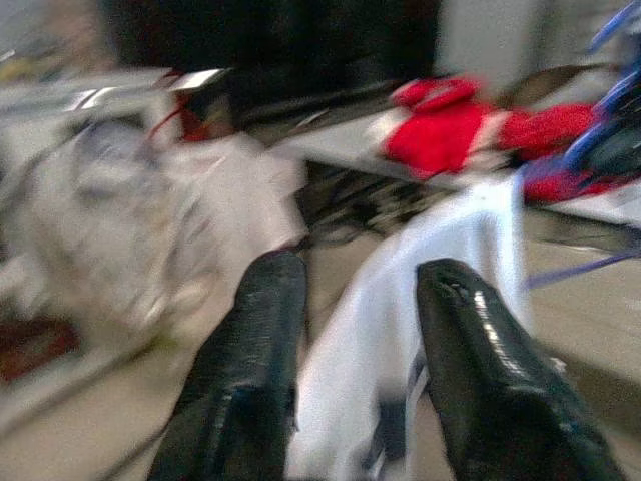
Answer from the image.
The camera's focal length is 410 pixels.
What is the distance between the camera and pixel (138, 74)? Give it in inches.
32.9 in

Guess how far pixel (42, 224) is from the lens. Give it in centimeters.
74.4 cm

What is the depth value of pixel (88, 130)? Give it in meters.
0.723 m

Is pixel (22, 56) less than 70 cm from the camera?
nope

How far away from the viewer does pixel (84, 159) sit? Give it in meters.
0.711 m

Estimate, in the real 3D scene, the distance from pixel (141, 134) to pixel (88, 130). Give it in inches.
3.5 in

